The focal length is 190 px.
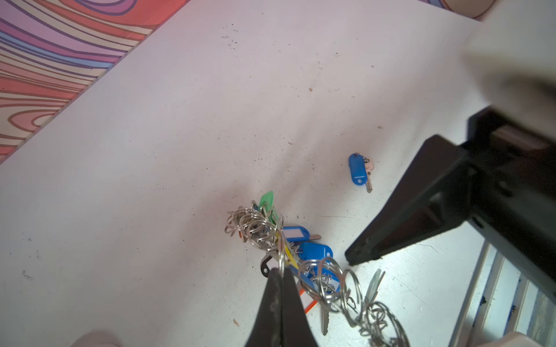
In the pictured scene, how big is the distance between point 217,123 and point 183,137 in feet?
0.209

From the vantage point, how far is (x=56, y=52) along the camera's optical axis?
36.7 centimetres

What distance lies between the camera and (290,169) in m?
0.310

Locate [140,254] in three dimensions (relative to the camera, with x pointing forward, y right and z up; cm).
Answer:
(28.2, -20.1, -11.3)

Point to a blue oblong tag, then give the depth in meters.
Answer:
(358, 173), 0.293 meters

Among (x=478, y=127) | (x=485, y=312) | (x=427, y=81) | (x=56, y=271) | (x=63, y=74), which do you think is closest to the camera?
(x=478, y=127)

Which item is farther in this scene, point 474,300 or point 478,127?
point 474,300

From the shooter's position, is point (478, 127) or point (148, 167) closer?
point (478, 127)

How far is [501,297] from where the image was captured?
23.8cm

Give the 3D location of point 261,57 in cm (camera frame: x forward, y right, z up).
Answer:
(39.7, -3.8, 21.5)

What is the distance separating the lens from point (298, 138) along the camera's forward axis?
12.89 inches

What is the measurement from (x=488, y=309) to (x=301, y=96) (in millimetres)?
375

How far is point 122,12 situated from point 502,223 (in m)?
0.646

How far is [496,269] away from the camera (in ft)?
0.813

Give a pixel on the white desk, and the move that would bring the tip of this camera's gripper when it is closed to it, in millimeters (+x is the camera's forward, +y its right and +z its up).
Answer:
(180, 135), offset (252, -176, 109)

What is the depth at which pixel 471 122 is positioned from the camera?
0.099m

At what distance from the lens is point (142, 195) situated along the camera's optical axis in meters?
0.313

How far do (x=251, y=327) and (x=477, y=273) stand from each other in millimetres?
294

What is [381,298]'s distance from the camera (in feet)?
0.803
